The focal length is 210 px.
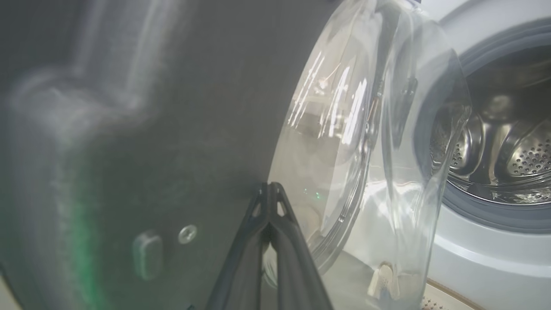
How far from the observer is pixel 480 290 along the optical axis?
0.424 metres

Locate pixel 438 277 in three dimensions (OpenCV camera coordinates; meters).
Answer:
(0.368, 0.254, 0.470)

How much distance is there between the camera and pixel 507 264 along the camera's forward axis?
1.243 feet

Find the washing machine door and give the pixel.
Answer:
[345,141]

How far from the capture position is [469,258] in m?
0.422

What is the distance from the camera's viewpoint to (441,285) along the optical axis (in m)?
0.470

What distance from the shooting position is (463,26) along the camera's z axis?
1.035ft

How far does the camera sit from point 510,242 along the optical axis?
37.5cm

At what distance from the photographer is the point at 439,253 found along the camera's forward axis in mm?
460

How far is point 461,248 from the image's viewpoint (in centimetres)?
42.7
